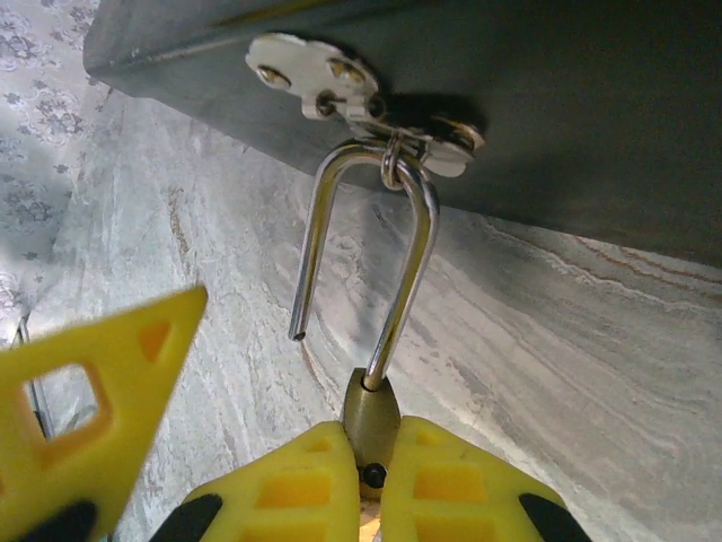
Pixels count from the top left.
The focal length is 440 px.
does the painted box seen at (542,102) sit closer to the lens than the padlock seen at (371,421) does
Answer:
yes
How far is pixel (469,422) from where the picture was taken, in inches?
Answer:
The depth is 4.4 inches.
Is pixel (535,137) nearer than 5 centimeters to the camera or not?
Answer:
no
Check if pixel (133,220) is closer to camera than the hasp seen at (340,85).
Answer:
no
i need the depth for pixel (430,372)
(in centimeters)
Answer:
Estimated at 12.4 centimeters.
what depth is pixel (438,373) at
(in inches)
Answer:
Approximately 4.8 inches.
